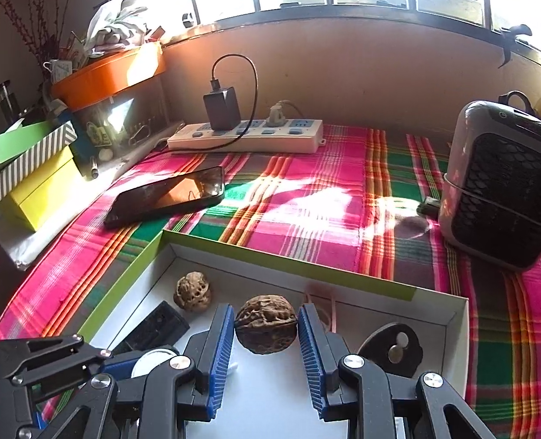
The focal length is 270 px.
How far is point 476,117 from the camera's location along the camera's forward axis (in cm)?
14.0

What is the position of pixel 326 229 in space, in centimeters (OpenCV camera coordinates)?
(5.1, 0.9, 24.2)

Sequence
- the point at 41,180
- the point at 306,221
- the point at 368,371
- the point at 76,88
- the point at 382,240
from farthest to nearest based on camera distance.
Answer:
1. the point at 76,88
2. the point at 41,180
3. the point at 306,221
4. the point at 382,240
5. the point at 368,371

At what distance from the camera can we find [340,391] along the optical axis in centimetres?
6.6

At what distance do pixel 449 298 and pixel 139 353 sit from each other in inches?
7.59

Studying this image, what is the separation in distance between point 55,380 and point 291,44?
538 mm

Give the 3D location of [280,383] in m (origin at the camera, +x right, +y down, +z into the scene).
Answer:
(0.007, 0.100, 0.142)

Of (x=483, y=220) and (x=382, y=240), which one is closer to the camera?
(x=483, y=220)

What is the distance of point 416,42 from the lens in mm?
315

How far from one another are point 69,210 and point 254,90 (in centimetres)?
41.3

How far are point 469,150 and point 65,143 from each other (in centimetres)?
52.6

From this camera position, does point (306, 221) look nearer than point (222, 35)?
Yes

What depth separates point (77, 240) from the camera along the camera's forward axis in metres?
0.289

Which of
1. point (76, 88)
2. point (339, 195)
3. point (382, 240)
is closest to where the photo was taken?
point (382, 240)

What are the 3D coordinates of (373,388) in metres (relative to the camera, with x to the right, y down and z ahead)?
(0.030, 0.047, 0.061)

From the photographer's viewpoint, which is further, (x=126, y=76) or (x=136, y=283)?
(x=126, y=76)

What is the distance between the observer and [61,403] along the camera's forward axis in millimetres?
127

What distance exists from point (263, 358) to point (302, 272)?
6.3 centimetres

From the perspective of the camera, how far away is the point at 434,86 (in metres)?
0.346

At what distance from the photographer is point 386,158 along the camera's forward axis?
337 millimetres

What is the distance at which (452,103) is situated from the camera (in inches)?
13.64

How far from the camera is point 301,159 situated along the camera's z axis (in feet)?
1.160

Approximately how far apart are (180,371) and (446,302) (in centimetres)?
15.5
